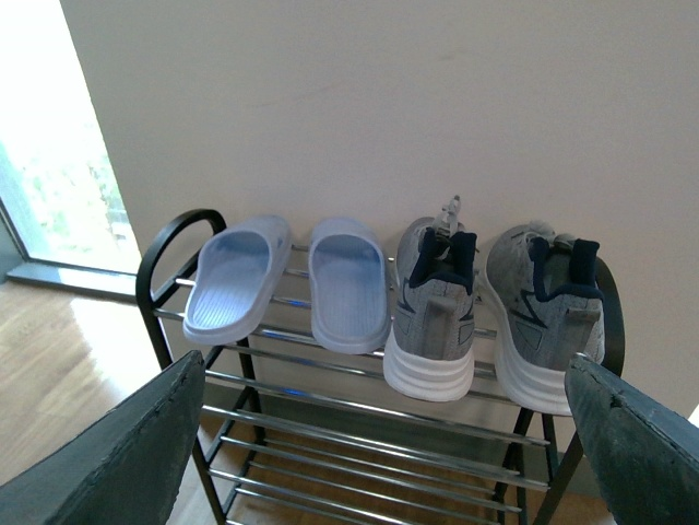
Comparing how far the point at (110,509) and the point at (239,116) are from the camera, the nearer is the point at (110,509).
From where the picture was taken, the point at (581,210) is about 52.5 centimetres away.
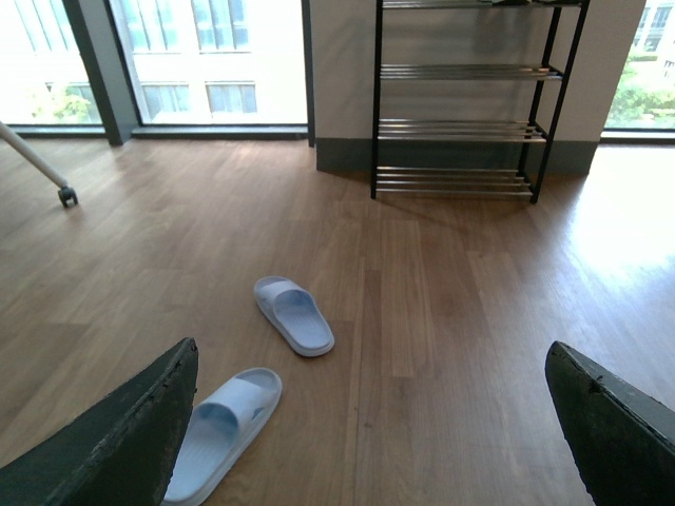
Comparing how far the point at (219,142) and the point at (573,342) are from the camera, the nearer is the point at (573,342).
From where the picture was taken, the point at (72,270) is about 102.3 centimetres away.
